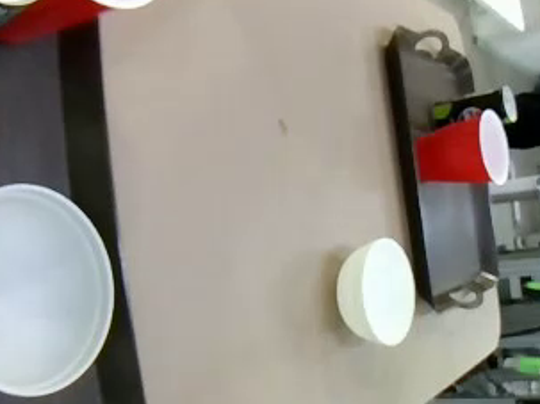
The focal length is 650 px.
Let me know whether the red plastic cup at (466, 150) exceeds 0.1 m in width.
no
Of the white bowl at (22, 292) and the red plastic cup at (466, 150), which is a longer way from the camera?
red plastic cup
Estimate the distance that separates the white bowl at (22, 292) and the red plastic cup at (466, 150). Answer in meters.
0.594
